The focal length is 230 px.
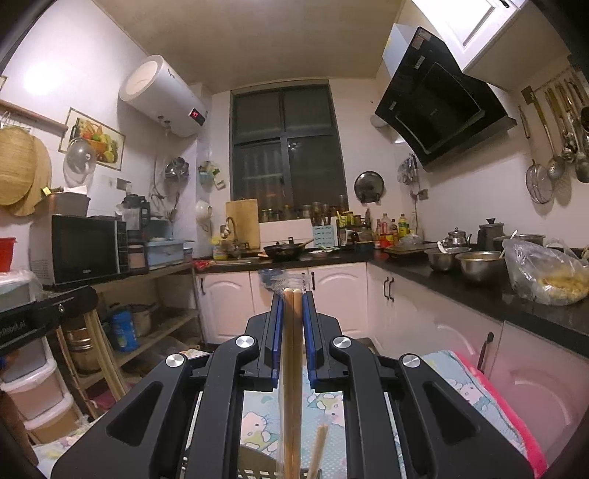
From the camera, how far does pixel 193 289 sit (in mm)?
1557

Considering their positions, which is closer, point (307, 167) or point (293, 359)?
point (293, 359)

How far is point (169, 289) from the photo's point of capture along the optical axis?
158.5cm

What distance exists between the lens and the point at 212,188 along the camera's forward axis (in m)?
2.125

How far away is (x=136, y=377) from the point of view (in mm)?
770

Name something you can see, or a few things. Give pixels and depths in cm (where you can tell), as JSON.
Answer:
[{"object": "white water heater", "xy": [161, 97]}, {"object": "black countertop", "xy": [478, 287], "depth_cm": 41.3}]

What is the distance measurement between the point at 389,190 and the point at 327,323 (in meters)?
2.163

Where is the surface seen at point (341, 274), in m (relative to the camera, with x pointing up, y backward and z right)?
(-0.217, -1.520, 0.336)

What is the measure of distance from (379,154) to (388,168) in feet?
0.548

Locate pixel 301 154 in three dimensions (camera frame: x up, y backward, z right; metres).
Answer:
(0.900, -2.207, 0.087)

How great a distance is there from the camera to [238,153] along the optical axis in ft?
7.513

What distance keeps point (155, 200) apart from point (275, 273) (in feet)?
3.848

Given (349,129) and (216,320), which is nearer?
(216,320)

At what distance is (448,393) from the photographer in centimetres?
4.7

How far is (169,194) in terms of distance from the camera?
177.9 cm

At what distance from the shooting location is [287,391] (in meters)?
0.102

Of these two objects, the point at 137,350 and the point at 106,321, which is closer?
the point at 106,321

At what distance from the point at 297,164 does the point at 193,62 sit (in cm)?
156.7
